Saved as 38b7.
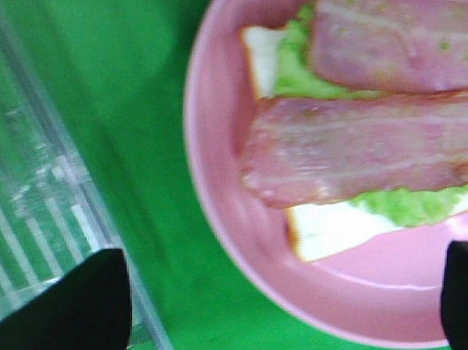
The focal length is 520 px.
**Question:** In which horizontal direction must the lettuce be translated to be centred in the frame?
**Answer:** Left

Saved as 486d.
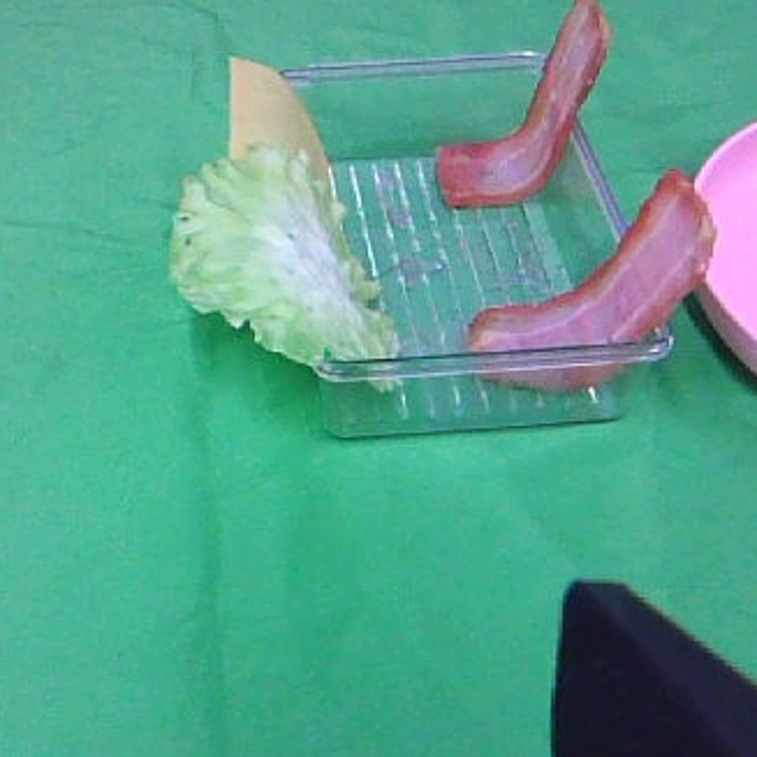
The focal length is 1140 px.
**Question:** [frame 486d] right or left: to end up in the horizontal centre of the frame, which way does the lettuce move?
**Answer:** Right

